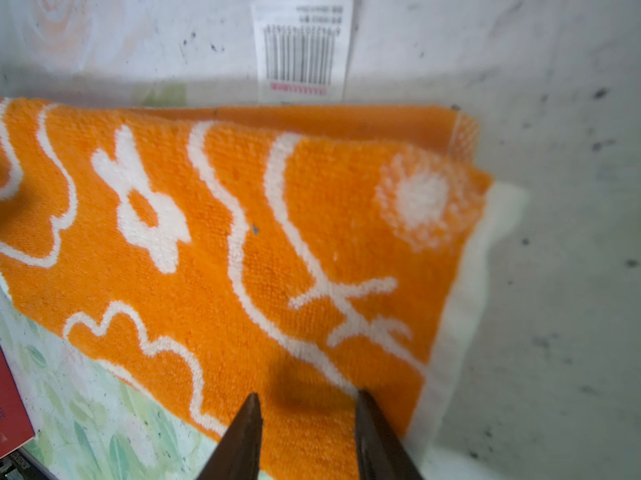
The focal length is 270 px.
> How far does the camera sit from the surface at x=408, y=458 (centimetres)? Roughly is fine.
approximately 6 centimetres
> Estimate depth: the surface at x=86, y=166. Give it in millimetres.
approximately 110 millimetres
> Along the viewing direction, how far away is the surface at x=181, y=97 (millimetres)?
approximately 108 millimetres
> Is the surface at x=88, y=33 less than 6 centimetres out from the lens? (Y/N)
N
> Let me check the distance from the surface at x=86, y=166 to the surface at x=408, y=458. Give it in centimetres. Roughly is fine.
approximately 15 centimetres
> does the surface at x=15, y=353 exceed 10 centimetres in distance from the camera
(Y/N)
Y
